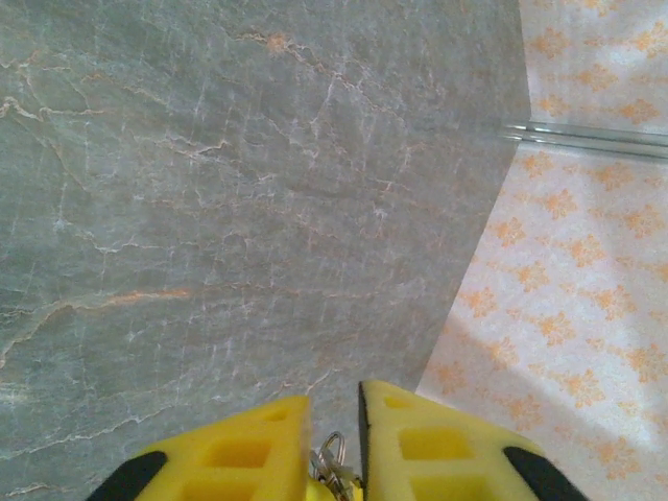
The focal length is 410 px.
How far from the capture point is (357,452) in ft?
1.86

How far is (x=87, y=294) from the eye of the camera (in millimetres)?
211

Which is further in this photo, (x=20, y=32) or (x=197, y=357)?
(x=197, y=357)

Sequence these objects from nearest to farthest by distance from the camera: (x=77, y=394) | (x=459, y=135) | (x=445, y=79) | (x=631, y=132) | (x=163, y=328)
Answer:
(x=77, y=394)
(x=163, y=328)
(x=445, y=79)
(x=459, y=135)
(x=631, y=132)

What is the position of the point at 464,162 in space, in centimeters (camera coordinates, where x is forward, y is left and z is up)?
(56.3, -18.7, 12.3)

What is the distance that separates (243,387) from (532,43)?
629 mm

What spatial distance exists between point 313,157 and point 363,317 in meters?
0.21

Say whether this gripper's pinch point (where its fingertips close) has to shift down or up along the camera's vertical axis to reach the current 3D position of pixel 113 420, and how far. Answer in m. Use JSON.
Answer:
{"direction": "down", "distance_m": 0.067}

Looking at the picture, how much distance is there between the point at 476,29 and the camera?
18.60 inches

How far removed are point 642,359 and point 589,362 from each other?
0.07 metres

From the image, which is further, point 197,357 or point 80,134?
point 197,357

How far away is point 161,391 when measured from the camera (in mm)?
266

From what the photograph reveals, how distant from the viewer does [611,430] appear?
58.4 centimetres

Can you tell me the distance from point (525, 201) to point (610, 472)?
0.45 metres

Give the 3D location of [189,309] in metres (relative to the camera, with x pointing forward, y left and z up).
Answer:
(0.265, 0.090, -0.038)

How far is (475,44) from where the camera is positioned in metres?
0.48

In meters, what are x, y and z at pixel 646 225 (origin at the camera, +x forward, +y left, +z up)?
(0.654, -0.511, 0.041)

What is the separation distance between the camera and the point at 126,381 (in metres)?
0.24

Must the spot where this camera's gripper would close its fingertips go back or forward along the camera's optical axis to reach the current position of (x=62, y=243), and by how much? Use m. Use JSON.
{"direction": "forward", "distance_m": 0.101}

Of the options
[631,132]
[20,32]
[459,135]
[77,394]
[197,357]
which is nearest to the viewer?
[20,32]

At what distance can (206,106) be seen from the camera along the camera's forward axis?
0.23m

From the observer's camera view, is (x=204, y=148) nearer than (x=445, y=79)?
Yes

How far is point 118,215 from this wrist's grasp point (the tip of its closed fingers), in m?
0.17

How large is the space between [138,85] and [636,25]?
0.61 metres

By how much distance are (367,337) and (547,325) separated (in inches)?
14.39

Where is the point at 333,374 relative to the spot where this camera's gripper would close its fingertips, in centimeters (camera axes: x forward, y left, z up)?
(35.0, -0.4, -9.8)

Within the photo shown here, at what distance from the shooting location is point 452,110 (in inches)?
19.08
